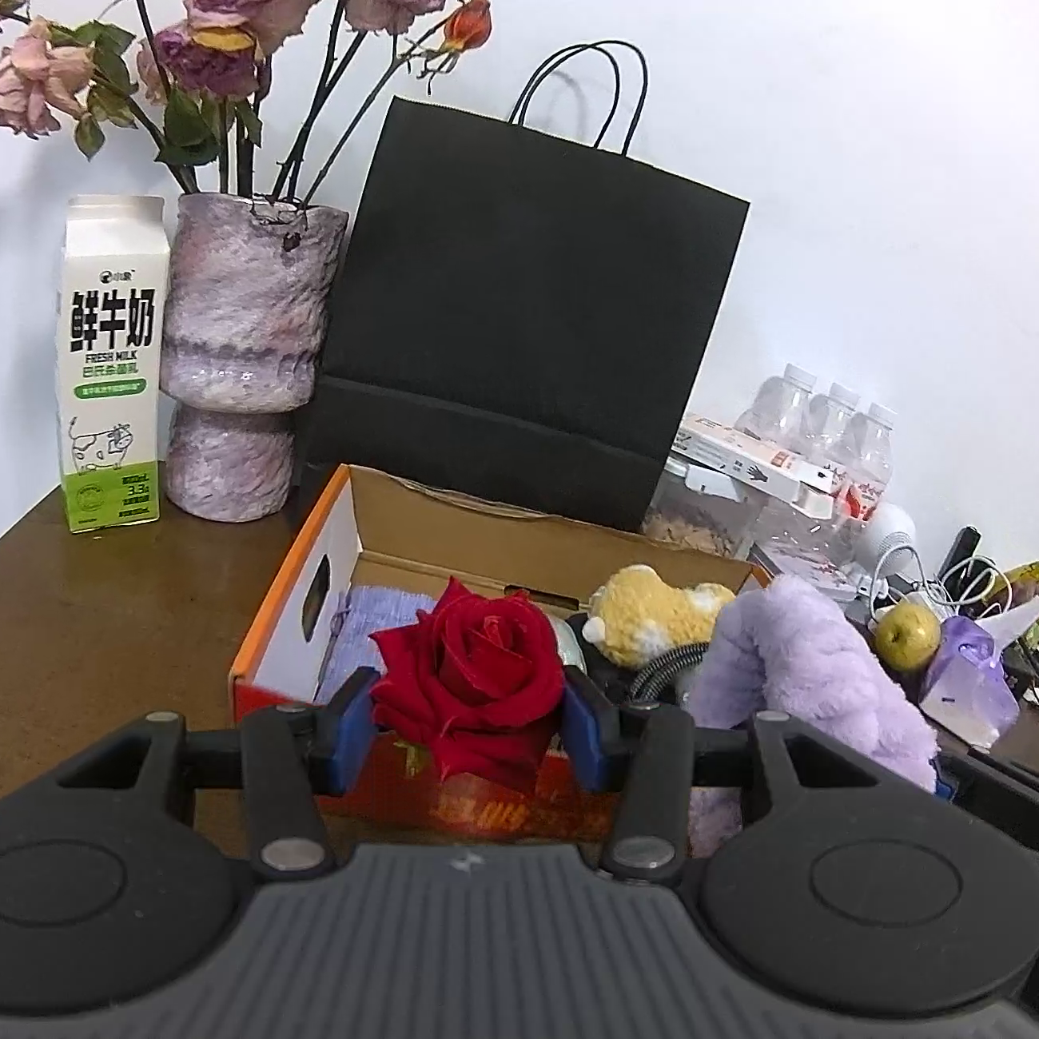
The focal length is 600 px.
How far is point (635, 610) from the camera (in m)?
0.317
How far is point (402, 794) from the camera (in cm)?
22.7
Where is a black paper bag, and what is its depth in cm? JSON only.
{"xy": [527, 293], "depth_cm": 36.5}
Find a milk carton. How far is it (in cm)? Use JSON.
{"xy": [114, 240], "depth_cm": 29.3}
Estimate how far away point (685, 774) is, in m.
0.078
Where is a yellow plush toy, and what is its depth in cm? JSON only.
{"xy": [638, 619], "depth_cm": 31.5}
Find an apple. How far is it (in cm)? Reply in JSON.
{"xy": [905, 636], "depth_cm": 45.2}
